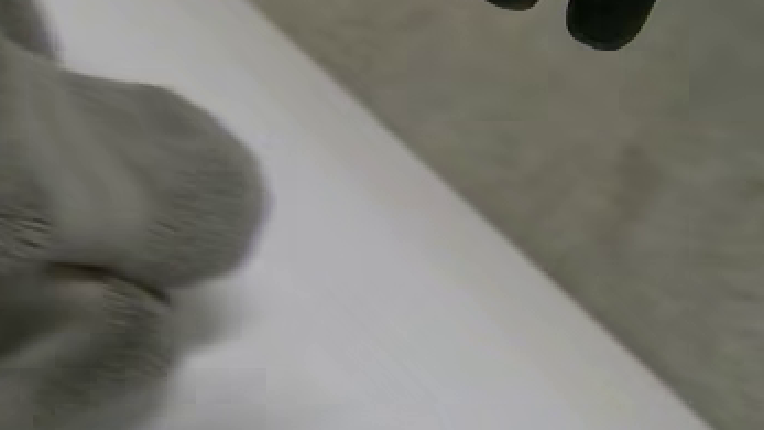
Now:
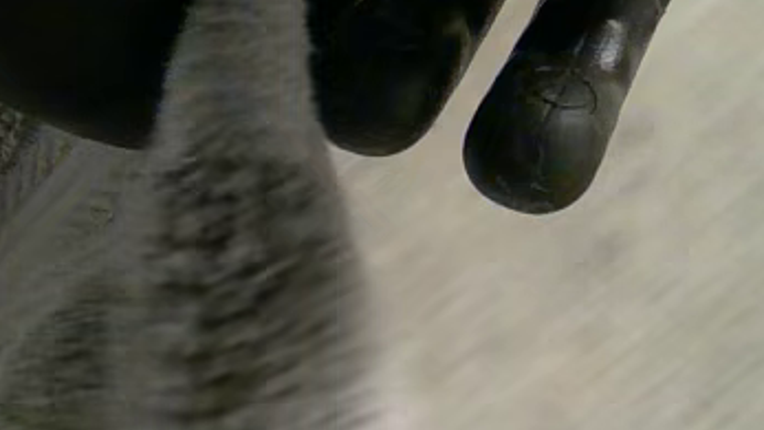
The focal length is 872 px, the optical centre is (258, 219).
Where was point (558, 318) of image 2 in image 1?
out of view
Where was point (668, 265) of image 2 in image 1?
out of view
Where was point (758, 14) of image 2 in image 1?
out of view
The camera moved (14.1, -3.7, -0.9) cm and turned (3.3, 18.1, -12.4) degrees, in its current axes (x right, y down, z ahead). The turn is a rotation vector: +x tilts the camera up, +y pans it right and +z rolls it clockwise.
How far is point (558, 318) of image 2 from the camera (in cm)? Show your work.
Match in image 1: out of view, so can't triangulate
Depth ≈ 62.5 cm
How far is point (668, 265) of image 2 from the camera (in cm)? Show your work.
Match in image 1: out of view, so can't triangulate
Depth ≈ 60.5 cm
